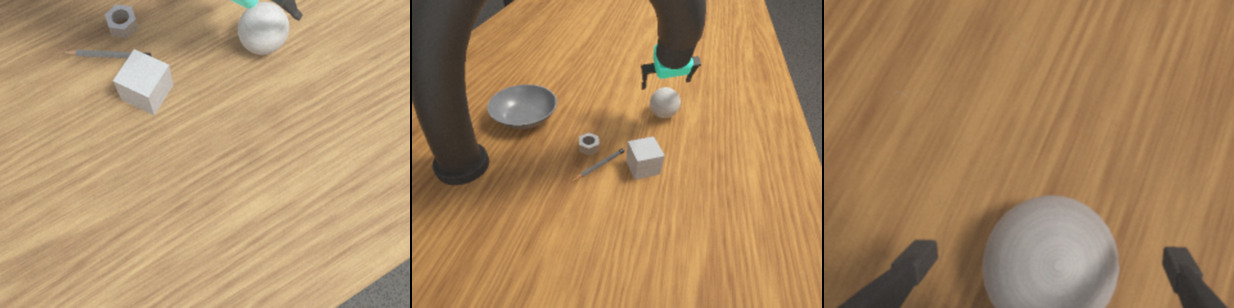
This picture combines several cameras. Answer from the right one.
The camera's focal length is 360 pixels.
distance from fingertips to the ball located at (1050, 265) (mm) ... 13
